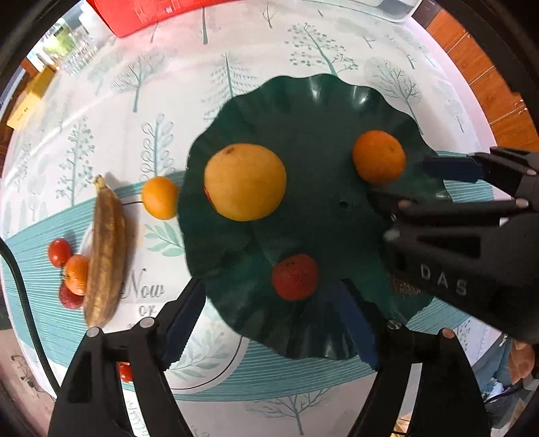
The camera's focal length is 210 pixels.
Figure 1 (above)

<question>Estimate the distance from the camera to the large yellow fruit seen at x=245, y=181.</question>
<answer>124 millimeters</answer>
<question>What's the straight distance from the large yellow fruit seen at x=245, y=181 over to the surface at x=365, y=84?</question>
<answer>211 millimeters</answer>
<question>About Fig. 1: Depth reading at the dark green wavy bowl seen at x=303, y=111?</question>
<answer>167 millimeters</answer>
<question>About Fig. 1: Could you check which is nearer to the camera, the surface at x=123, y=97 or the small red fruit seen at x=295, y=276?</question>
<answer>The small red fruit seen at x=295, y=276</answer>
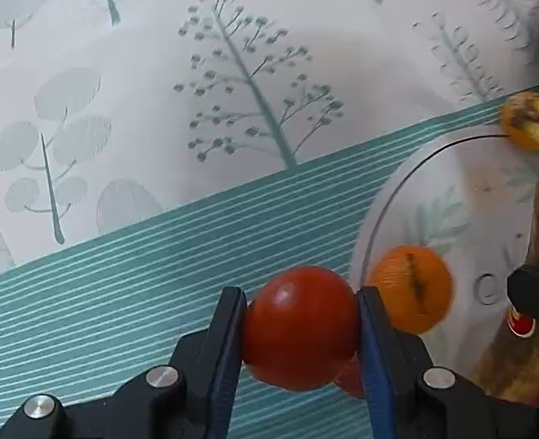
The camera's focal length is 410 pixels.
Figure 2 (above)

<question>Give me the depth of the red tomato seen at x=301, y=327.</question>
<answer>107 millimeters</answer>
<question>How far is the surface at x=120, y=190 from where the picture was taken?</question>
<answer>206 millimeters</answer>
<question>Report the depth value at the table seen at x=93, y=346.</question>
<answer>187 millimeters</answer>
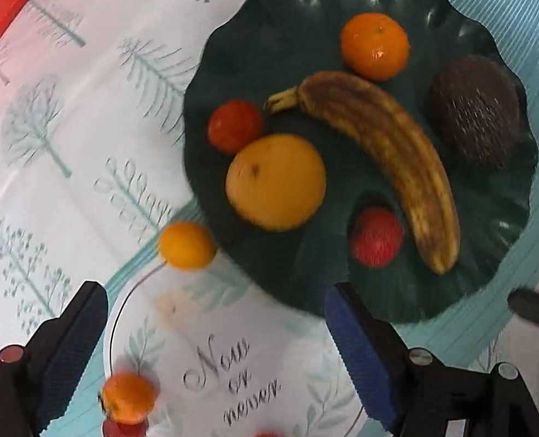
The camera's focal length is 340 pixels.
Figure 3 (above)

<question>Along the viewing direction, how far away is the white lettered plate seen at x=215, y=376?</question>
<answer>220 millimeters</answer>
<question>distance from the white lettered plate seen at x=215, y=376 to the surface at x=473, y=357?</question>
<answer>192 millimeters</answer>
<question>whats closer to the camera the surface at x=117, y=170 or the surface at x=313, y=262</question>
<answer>The surface at x=313, y=262</answer>
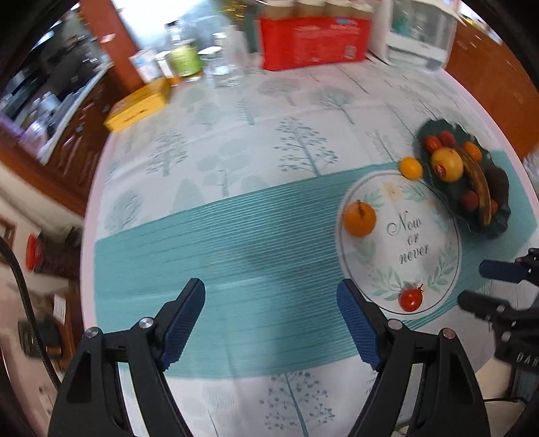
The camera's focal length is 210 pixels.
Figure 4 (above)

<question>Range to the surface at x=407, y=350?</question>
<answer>54 millimeters</answer>
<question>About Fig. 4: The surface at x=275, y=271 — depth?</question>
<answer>234 millimeters</answer>
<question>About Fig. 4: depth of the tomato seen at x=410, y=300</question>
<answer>180 millimeters</answer>
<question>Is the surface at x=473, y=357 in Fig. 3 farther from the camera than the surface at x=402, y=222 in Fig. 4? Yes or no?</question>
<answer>No</answer>
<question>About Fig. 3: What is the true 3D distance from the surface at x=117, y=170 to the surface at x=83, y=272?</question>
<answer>86 millimeters</answer>
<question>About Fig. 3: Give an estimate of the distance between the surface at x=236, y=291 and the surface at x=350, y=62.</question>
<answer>167 millimeters</answer>
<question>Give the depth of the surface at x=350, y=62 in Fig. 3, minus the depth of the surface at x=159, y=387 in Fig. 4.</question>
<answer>150 millimeters</answer>
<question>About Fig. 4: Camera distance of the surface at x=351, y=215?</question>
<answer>215 millimeters</answer>
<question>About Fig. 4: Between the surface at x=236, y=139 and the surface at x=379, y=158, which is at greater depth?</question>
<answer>The surface at x=236, y=139</answer>
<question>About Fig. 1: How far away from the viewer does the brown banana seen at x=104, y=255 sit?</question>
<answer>141 millimeters</answer>
